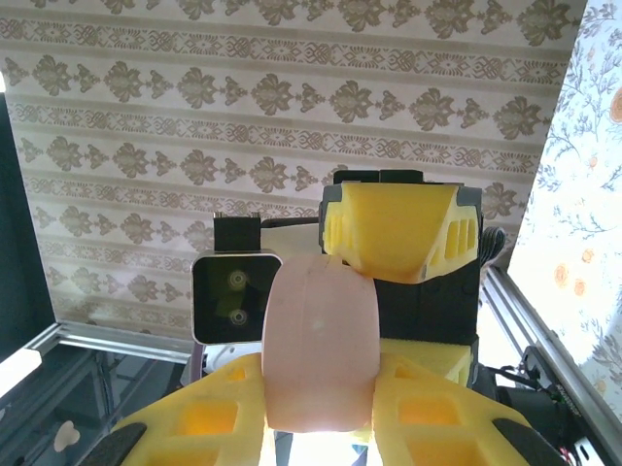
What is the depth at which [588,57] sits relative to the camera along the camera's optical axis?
18.14 inches

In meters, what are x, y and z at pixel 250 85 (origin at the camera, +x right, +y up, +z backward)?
(-0.109, 0.253, -0.651)

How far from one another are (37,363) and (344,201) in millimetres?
921

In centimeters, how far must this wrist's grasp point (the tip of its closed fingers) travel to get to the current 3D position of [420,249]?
4.0

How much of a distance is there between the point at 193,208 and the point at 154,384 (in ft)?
11.956

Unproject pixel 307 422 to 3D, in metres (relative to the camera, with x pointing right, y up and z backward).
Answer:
(-0.001, -0.043, -0.085)

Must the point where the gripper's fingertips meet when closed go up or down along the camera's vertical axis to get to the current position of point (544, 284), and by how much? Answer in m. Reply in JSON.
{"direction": "down", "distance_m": 0.034}

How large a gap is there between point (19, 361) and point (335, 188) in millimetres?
898

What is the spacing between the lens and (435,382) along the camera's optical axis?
0.248ft

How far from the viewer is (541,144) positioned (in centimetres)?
62.1

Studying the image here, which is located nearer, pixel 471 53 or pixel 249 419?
pixel 249 419

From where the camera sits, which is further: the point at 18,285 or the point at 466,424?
the point at 18,285

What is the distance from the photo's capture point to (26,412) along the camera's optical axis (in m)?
3.001

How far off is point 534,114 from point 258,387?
0.682m

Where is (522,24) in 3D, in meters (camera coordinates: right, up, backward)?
(0.315, 0.315, -0.567)

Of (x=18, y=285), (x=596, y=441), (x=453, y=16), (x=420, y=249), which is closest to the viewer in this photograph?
(x=420, y=249)

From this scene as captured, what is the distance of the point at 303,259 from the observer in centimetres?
10.3

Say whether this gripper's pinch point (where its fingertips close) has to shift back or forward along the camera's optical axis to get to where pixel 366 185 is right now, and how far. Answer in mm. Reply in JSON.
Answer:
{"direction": "forward", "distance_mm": 18}

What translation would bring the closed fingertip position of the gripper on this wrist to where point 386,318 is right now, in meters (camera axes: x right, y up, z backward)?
(0.030, -0.002, -0.072)

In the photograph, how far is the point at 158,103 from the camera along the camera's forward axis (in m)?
0.681

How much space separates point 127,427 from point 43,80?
33.14 inches

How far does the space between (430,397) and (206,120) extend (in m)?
0.688

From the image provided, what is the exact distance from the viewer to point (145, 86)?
2.207 feet

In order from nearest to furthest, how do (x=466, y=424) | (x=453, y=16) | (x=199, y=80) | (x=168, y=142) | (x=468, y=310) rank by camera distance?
(x=466, y=424), (x=468, y=310), (x=453, y=16), (x=199, y=80), (x=168, y=142)

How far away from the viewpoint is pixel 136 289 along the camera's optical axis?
83.6 cm

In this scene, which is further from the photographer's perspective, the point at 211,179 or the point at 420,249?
the point at 211,179

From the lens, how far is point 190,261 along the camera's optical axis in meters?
0.792
